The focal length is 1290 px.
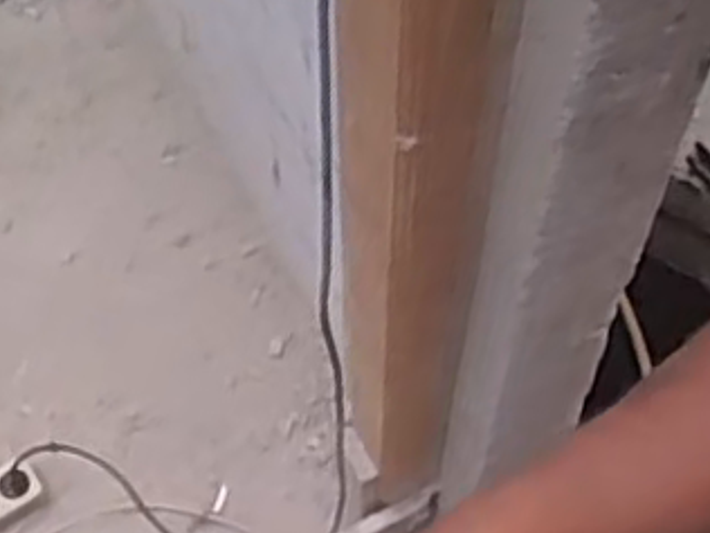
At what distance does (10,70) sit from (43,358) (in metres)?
0.433

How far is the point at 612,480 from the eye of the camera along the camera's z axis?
429mm

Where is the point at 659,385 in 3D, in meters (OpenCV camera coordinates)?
(0.106, 0.042, 0.449)

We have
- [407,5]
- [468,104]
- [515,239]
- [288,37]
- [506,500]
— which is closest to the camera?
[506,500]

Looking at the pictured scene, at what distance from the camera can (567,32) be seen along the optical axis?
0.665m

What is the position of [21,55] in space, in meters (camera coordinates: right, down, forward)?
(-0.466, -0.294, 1.827)

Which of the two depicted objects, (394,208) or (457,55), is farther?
(394,208)

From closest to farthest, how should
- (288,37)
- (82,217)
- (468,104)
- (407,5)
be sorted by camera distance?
(407,5)
(468,104)
(288,37)
(82,217)

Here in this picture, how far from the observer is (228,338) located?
5.320 ft

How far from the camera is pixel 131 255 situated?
1.714 meters

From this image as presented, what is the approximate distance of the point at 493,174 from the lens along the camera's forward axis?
823 mm

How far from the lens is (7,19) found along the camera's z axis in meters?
1.852

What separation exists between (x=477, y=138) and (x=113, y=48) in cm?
118.4

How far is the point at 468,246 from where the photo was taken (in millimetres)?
883

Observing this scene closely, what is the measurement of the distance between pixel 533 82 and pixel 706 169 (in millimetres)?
1630

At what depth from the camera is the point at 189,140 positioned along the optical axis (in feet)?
5.813

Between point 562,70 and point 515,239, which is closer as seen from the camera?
point 562,70

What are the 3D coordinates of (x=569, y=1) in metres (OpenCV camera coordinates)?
(0.108, -0.133, 0.651)

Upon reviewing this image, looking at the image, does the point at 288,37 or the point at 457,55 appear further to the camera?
the point at 288,37

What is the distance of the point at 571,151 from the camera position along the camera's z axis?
732mm

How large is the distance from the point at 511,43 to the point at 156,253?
3.476 ft

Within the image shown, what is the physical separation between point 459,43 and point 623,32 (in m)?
0.098

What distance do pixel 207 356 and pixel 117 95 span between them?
437mm
